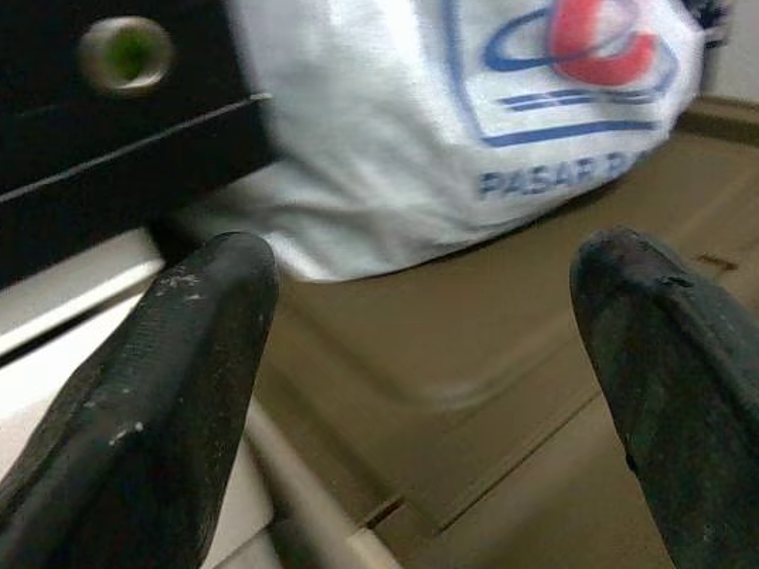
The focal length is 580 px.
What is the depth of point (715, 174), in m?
0.34
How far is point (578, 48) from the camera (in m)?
0.27
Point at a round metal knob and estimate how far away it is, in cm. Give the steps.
Pixel: (122, 51)
Edge pixels: (78, 55), (173, 55)
Span in the image = 173 − 78 = 95 px
Actual span ≈ 3.1 cm
Distance from the camera = focal length × actual span ÷ span in the image = 580 × 3.1 ÷ 95 = 18.9 cm
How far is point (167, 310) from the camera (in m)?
0.07
